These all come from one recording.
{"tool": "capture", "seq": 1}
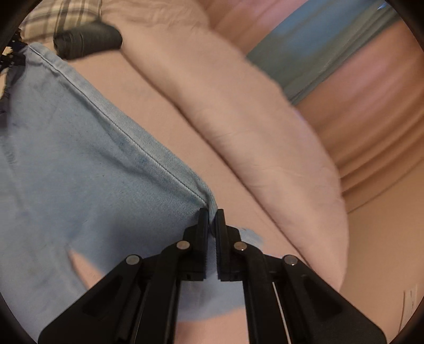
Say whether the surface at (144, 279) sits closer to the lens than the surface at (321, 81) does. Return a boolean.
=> true
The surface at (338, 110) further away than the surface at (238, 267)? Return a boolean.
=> true
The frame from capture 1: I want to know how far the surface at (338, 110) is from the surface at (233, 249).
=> 101.9 centimeters
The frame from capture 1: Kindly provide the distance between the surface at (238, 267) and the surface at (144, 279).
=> 4.6 centimeters
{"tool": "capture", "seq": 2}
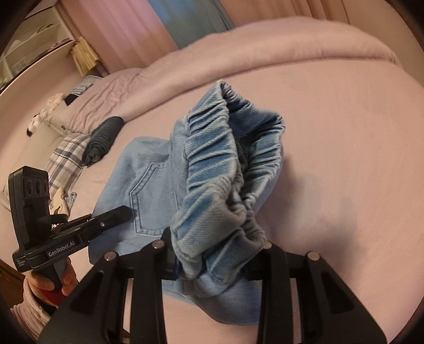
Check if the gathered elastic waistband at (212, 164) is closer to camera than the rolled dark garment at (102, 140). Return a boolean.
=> true
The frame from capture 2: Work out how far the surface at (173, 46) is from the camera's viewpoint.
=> 93.3 centimeters
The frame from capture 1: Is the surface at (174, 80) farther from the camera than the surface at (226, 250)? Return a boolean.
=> true
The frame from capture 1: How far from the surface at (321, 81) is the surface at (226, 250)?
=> 101.8 centimeters
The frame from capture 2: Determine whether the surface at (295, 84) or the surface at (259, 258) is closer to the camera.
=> the surface at (259, 258)
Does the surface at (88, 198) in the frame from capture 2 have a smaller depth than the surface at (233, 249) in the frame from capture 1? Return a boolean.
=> false
